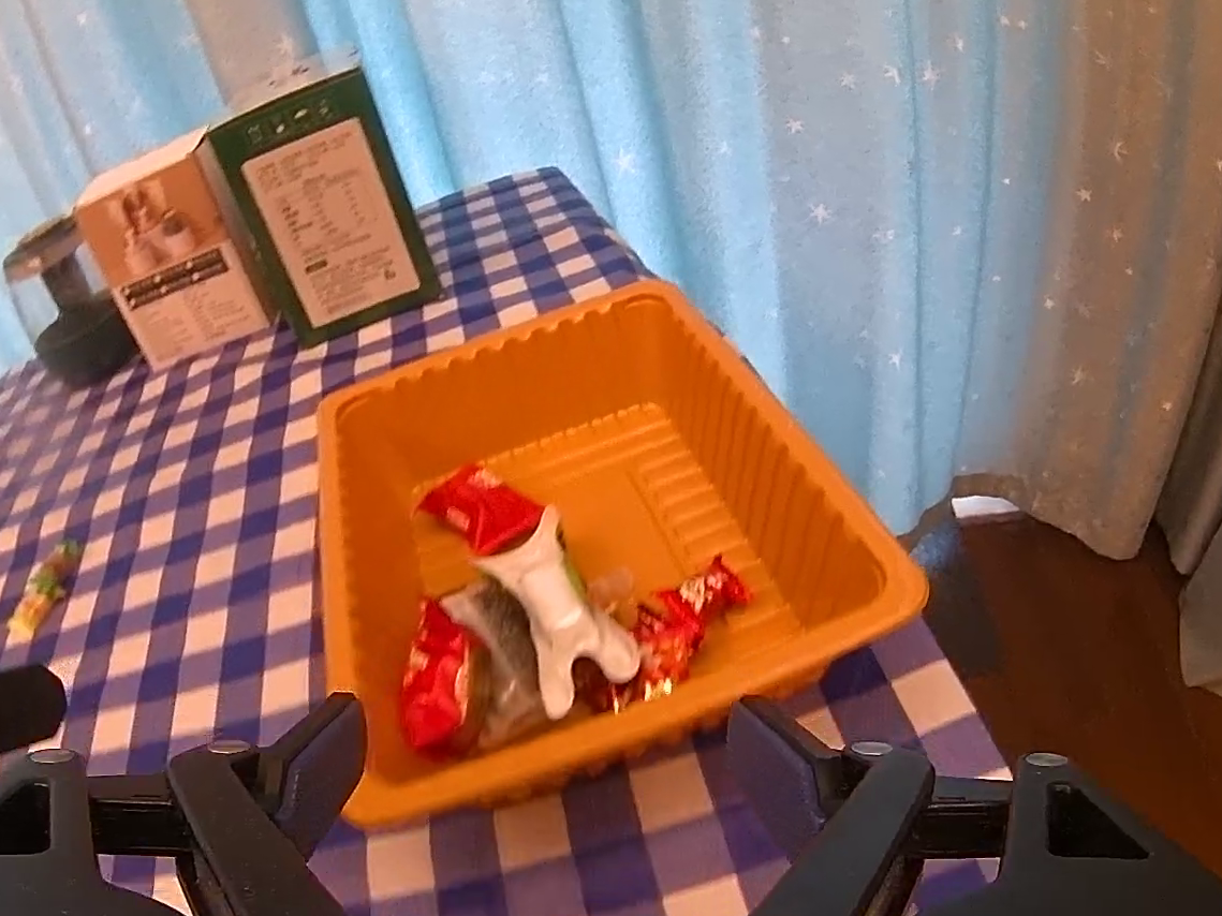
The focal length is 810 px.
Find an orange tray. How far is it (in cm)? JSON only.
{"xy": [617, 411], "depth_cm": 47.2}
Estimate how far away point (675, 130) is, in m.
0.838
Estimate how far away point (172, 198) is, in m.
0.603
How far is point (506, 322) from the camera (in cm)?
57.9
